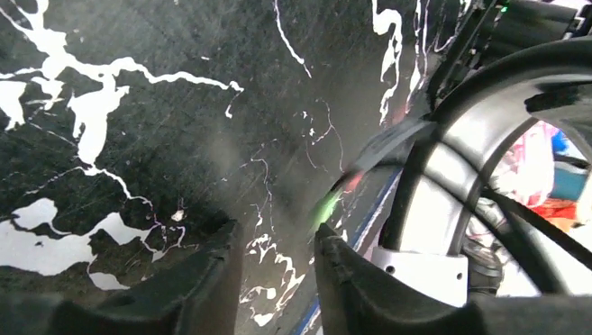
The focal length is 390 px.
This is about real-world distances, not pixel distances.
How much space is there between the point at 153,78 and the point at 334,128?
10.7cm

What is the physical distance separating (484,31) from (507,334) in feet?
1.153

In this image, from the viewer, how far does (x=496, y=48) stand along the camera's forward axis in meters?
0.341

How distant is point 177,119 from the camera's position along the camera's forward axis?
3.96 inches

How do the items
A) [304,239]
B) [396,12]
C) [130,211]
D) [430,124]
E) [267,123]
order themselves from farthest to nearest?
1. [304,239]
2. [396,12]
3. [430,124]
4. [267,123]
5. [130,211]

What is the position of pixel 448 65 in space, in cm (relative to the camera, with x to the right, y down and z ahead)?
(11.5, -7.8, 30.2)

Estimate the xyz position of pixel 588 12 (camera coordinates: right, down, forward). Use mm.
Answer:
(227, -120, 311)

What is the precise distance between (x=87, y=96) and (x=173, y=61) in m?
0.022

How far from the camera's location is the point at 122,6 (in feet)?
0.249

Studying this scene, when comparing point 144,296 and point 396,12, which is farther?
point 396,12

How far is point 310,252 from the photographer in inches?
9.15

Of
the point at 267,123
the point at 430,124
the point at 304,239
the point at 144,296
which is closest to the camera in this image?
the point at 144,296

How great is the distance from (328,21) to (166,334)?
116 mm

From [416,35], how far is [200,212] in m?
0.161

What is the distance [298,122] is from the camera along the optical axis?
0.153 m

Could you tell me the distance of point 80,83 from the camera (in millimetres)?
75

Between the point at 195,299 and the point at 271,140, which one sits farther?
the point at 271,140

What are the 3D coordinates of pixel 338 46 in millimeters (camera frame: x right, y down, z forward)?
(16, -47, 153)

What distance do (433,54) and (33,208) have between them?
0.256 metres

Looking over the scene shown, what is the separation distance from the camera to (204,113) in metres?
0.108

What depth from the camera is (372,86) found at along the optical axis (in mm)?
198

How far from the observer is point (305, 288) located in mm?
258

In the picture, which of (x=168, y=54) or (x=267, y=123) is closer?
(x=168, y=54)
